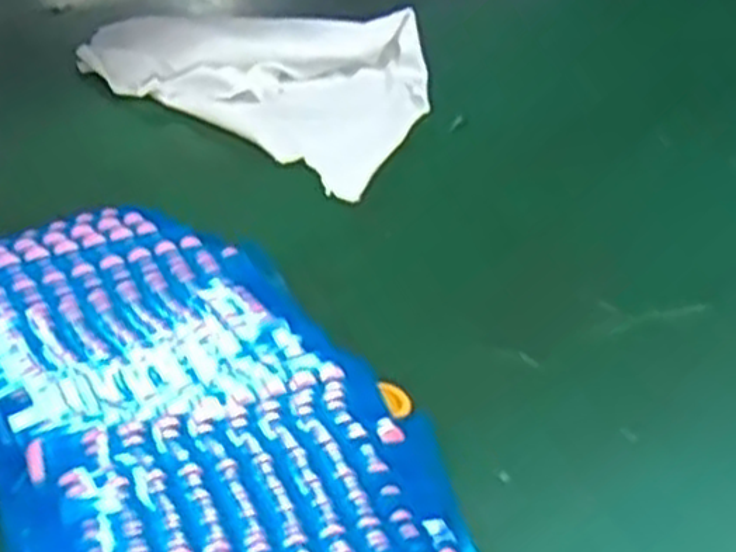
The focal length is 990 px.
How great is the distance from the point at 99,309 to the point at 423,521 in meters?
0.148

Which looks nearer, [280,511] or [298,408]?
[280,511]

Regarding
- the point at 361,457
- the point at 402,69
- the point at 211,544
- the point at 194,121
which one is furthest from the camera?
the point at 402,69

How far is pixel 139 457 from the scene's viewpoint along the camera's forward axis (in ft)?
1.041

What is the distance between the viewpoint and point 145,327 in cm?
36.8

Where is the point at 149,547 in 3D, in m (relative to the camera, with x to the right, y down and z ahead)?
(-0.065, 0.081, 0.293)

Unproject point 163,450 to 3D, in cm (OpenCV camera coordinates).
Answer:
(-6.7, 5.7, 32.1)

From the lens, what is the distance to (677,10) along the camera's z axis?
1371mm

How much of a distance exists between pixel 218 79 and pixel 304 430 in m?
0.259

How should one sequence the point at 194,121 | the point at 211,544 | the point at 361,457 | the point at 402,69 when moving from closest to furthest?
the point at 211,544
the point at 361,457
the point at 194,121
the point at 402,69

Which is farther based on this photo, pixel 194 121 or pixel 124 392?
pixel 194 121

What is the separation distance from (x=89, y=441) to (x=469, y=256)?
206 mm

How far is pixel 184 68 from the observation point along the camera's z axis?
0.541m

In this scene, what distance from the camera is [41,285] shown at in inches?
14.79

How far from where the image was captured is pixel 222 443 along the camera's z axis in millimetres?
328

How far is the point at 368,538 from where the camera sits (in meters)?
0.303

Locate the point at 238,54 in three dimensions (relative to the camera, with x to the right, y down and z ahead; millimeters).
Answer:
(-74, -126, 561)

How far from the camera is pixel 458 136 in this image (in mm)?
540

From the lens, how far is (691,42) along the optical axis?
136.2 centimetres

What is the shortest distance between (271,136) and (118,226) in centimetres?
12.3

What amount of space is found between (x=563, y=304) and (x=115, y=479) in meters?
0.212

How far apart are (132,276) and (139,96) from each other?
17.9 cm

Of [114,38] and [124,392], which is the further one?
[114,38]
